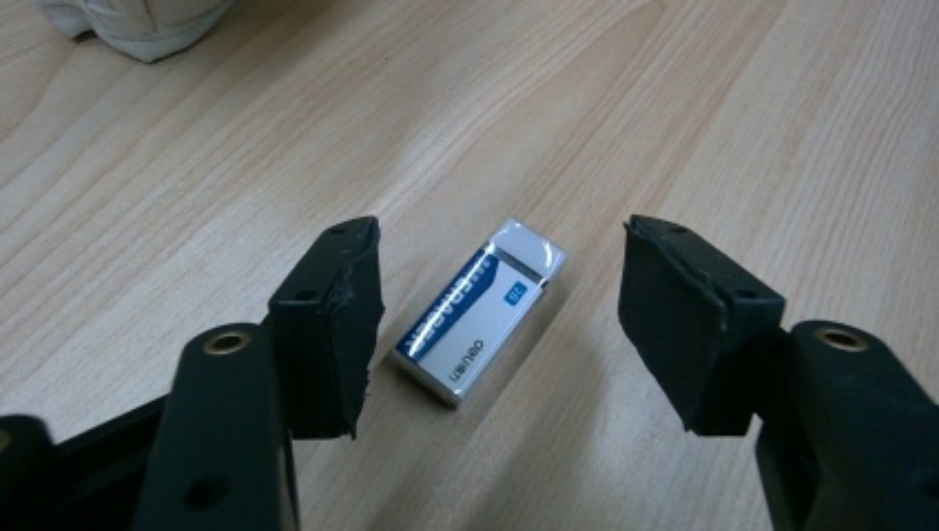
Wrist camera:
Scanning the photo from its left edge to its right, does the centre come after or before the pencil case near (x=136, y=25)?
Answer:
after
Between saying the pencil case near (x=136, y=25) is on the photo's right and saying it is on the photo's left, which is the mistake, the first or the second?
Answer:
the first
